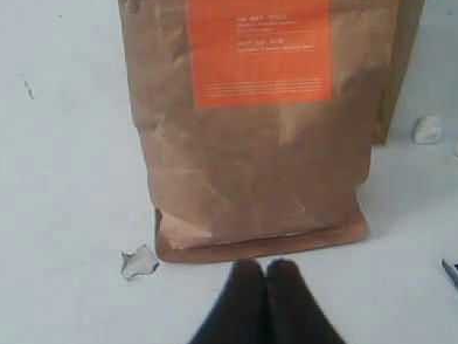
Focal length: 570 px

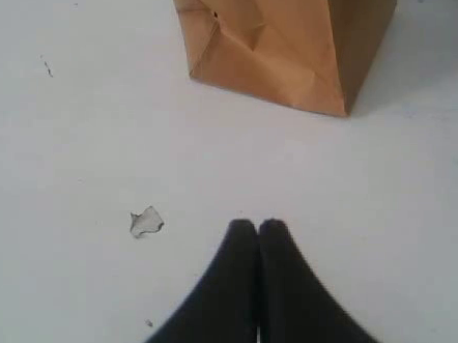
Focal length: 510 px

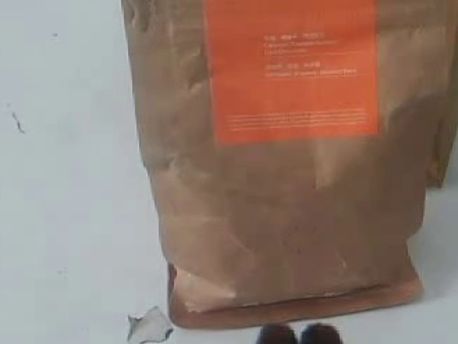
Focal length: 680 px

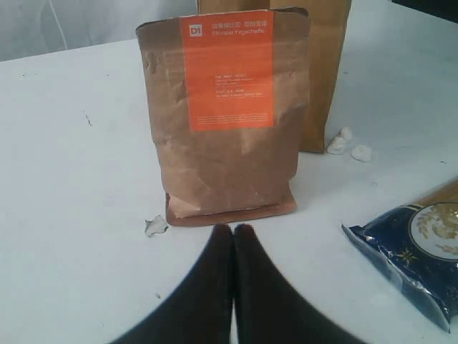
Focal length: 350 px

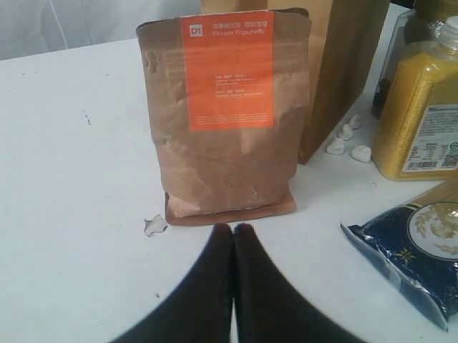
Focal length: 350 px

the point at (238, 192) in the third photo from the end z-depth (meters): 0.275
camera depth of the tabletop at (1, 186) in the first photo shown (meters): 0.372
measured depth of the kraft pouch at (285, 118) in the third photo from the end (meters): 0.258
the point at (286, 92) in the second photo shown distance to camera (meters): 0.398
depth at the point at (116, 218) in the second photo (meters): 0.328
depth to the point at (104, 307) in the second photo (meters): 0.286
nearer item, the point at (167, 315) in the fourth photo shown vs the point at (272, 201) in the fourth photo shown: point at (167, 315) in the fourth photo shown
